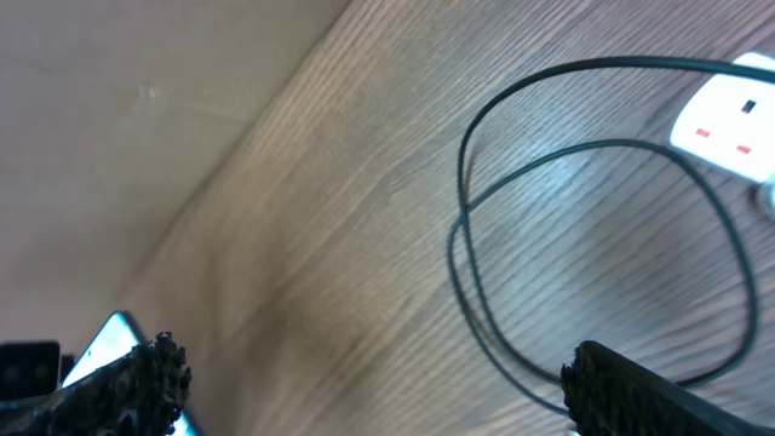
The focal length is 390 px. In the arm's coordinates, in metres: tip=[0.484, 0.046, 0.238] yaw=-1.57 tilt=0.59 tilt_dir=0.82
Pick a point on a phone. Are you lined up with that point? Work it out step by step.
Phone: at (119, 337)
Where the gripper would land: (520, 251)
Error right in the picture ≈ -0.225 m
Error up in the picture ≈ -0.051 m
Picture right, in the arm's axes = (cos(yaw), sin(yaw)) = (cos(-1.57), sin(-1.57)) = (0.001, -1.000)
Picture up, in the arm's axes = (-sin(yaw), cos(yaw)) = (1.000, 0.001)
Move = error right * picture right + error up * picture up = -0.225 * (0.001, -1.000) + (-0.051) * (1.000, 0.001) = (-0.051, 0.225) m
New position = tip + move = (0.484, 0.046) + (-0.051, 0.225) = (0.433, 0.271) m
Length of the move = sqrt((-0.051)^2 + 0.225^2) = 0.231 m
Lined up (within 0.02 m)? 0.231 >= 0.02, so no
